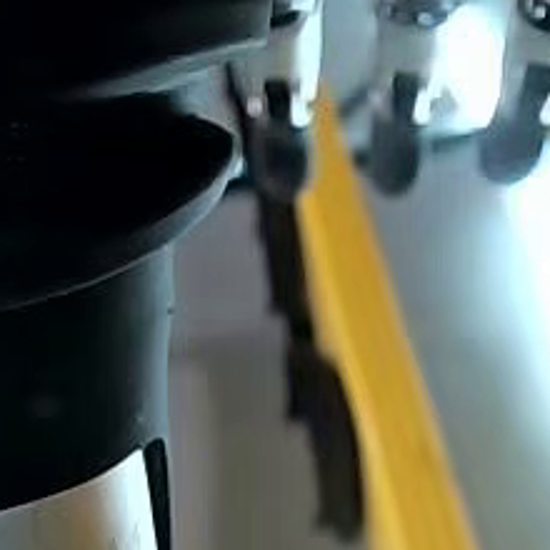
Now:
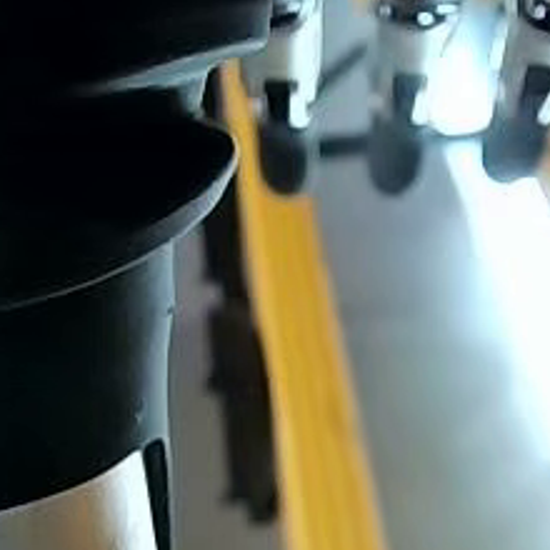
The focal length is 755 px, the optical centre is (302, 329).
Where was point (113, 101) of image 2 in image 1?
on the gripper
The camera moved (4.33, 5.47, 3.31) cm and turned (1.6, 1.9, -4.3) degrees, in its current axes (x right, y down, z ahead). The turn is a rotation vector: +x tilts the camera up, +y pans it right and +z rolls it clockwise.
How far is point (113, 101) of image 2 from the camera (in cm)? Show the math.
Same point in image 1: it moves with the camera, so can't triangulate
Estimated depth ~ 5.6 cm
